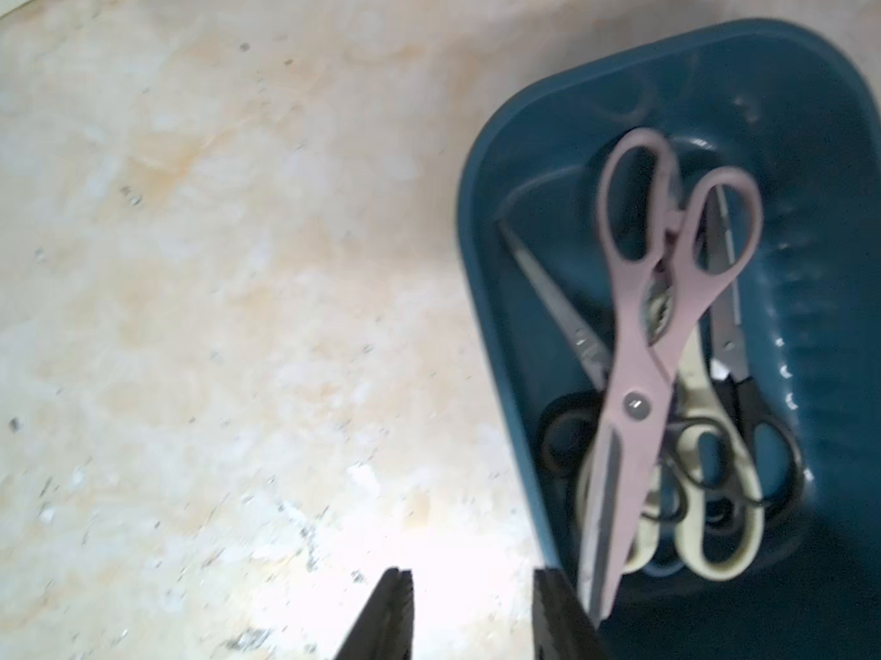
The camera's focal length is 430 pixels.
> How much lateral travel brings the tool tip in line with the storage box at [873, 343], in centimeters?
It's 17.1cm to the right.
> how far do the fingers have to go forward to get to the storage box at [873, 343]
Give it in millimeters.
102mm from the fingertips.
